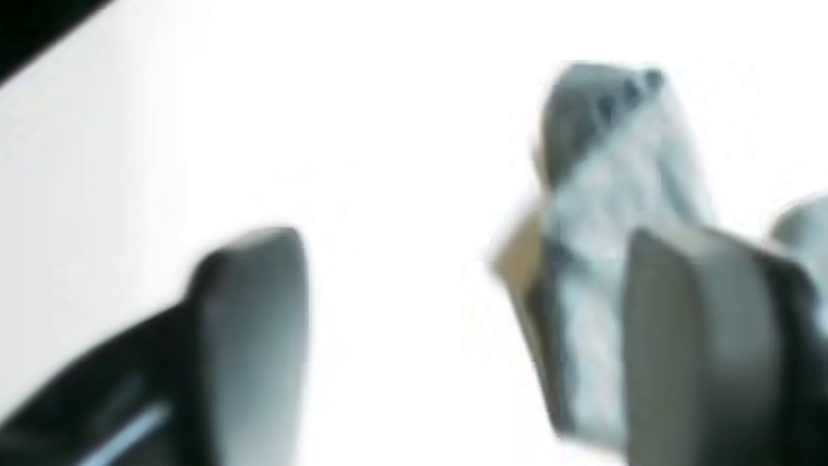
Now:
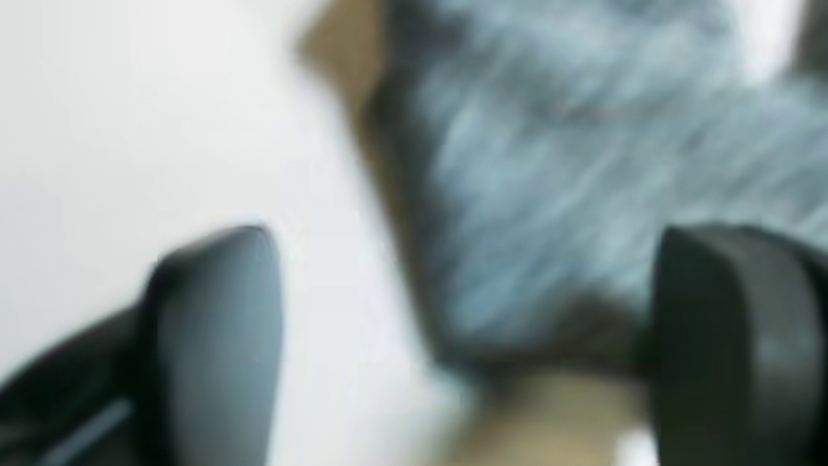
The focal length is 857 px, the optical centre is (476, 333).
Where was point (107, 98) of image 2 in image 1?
[397, 292]
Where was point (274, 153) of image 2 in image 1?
[480, 322]
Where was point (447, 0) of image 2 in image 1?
[574, 248]
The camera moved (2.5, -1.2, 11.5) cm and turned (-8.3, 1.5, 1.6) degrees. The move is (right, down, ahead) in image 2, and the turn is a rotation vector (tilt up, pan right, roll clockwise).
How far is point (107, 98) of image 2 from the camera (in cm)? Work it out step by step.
Same point in image 1: (397, 292)
Lens distortion: small
Corrected for the turn = (397, 292) rotated by (8.3, -1.5, -1.6) degrees = (370, 168)
Shift in x = 370 − 107 = 263 px
Pixels from centre = 370 − 476 = -106 px
Depth = (focal length × move right − pixels from centre × move ahead) / shift = (857 × 2.5 − (-106) × 11.5) / 263 = (2142.5 − (-1219)) / 263 = 3361.5 / 263 = 12.8 cm
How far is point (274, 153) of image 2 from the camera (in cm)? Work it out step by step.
Same point in image 1: (480, 322)
Lens distortion: small
Corrected for the turn = (480, 322) rotated by (8.3, -1.5, -1.6) degrees = (455, 197)
Shift in x = 455 − 274 = 181 px
Pixels from centre = 455 − 476 = -21 px
Depth = (focal length × move right − pixels from centre × move ahead) / shift = (857 × 2.5 − (-21) × 11.5) / 181 = (2142.5 − (-241.5)) / 181 = 2384 / 181 = 13.2 cm
